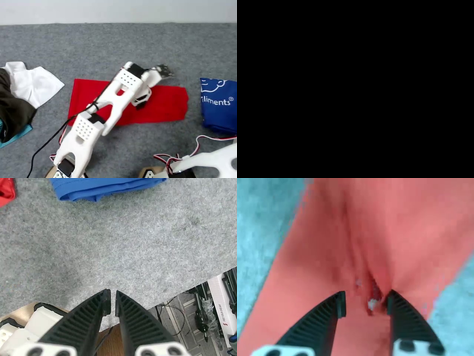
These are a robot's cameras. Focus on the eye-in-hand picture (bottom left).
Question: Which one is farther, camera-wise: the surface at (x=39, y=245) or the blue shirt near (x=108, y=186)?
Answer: The surface at (x=39, y=245).

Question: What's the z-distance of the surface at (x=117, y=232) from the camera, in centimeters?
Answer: 23.7 centimeters.

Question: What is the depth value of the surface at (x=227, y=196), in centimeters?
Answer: 25.0 centimeters.

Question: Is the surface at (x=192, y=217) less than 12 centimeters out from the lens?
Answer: No.

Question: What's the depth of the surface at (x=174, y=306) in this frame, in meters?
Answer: 1.106 meters.

